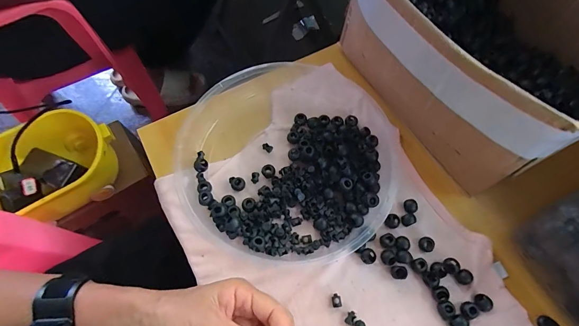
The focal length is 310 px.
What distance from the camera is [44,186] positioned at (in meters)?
0.537

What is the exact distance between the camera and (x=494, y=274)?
1.032ft

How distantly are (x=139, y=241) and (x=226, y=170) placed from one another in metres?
0.225

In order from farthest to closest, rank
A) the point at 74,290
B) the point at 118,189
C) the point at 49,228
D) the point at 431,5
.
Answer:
1. the point at 118,189
2. the point at 49,228
3. the point at 431,5
4. the point at 74,290

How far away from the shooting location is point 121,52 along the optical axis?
0.722 meters

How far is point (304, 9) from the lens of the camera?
3.835 feet

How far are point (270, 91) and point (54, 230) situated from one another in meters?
0.391

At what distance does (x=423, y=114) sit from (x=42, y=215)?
591 millimetres

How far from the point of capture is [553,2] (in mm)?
371

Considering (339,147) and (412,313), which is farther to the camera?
(339,147)

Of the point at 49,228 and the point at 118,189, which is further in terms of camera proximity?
the point at 118,189

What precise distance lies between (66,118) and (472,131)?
0.652 metres

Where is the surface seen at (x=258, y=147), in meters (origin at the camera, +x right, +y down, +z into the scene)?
(-0.038, -0.018, 0.375)

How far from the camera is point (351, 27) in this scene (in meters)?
0.390

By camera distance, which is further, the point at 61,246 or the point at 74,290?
the point at 61,246

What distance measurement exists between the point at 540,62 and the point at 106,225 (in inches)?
31.08

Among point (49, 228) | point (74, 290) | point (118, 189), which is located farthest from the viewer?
point (118, 189)

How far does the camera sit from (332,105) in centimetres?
40.2

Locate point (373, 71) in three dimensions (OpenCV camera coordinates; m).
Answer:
(0.104, -0.114, 0.384)

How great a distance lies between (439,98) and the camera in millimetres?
294

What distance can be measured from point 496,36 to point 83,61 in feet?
2.541

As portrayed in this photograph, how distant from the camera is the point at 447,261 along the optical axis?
1.024 feet

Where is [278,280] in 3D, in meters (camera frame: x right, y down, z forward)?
(-0.012, 0.119, 0.312)
